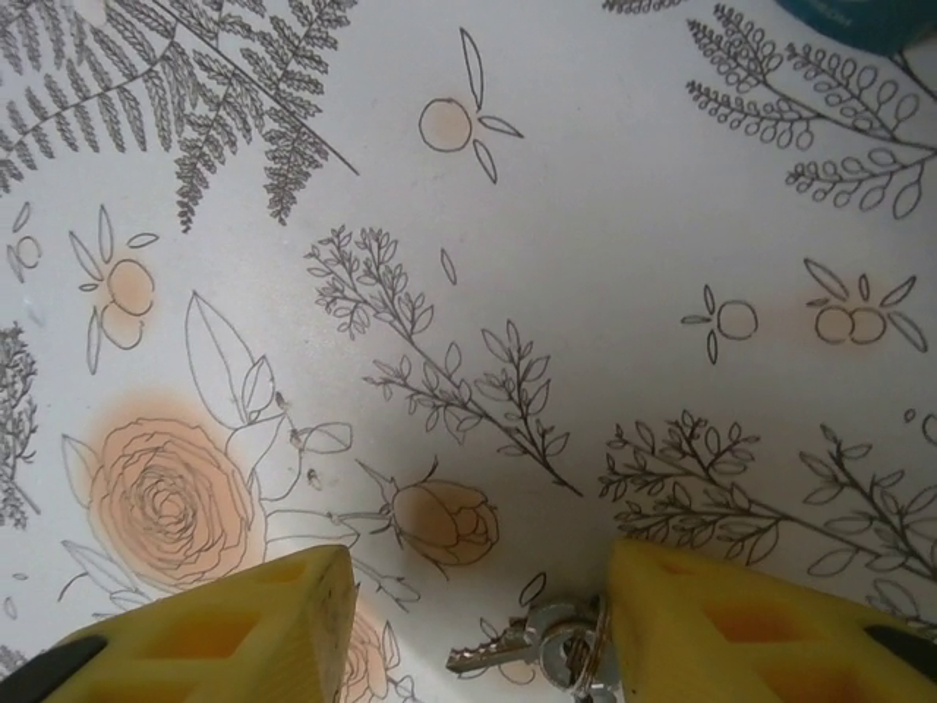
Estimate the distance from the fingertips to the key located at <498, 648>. 1.9 centimetres in a straight line.
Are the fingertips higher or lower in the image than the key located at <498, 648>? The fingertips are higher in the image.
